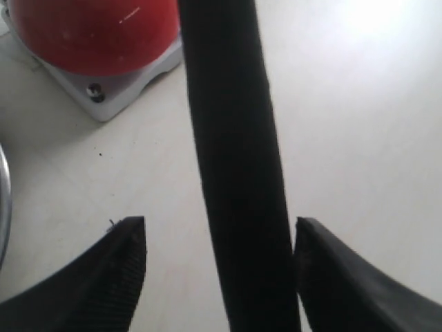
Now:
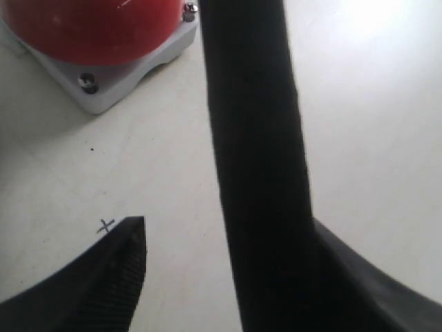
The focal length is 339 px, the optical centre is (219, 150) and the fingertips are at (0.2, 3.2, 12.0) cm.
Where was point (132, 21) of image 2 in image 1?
[134, 34]
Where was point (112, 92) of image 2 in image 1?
[118, 100]
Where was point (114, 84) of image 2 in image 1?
[119, 93]
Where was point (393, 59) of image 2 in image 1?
[388, 59]
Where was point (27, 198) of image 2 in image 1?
[43, 201]
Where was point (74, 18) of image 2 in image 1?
[81, 33]
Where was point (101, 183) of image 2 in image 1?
[110, 186]
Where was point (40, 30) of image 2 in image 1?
[51, 45]
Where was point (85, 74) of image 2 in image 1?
[93, 84]
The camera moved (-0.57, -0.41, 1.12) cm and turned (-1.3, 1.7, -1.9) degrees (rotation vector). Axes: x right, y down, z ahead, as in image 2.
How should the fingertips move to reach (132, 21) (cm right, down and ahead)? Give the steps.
Match in image 1: (134, 34)
Lens distortion: small
With the camera's turn undone = (134, 34) rotated by (1.3, -1.7, 1.9) degrees = (127, 21)
Parallax in x = 127 - 132 = -5 px, too small to triangulate
Depth ~ 15.8 cm
Right of the camera = (x - centre x) * depth / focal length = (132 - 219) * 15.8 / 339 = -4.1 cm
Down from the camera = (y - centre y) * depth / focal length = (21 - 150) * 15.8 / 339 = -6.0 cm
From the fingertips = (right, down, depth) - fingertips = (-4.1, -6.0, 15.8) - (0.2, 3.2, 12.0) = (-4.3, -9.2, 3.8) cm
Between the fingers? no
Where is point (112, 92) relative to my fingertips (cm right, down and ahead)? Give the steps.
Match in image 1: (118, 100)
Lens distortion: small
With the camera's turn undone = (118, 100) rotated by (1.3, -1.7, 1.9) degrees = (108, 88)
Parallax in x = 108 - 112 = -4 px, too small to triangulate
Depth ~ 18.4 cm
Right of the camera = (x - centre x) * depth / focal length = (112 - 219) * 18.4 / 339 = -5.8 cm
Down from the camera = (y - centre y) * depth / focal length = (92 - 150) * 18.4 / 339 = -3.1 cm
From the fingertips = (right, down, depth) - fingertips = (-5.8, -3.1, 18.4) - (0.2, 3.2, 12.0) = (-6.0, -6.3, 6.4) cm
Between the fingers? no
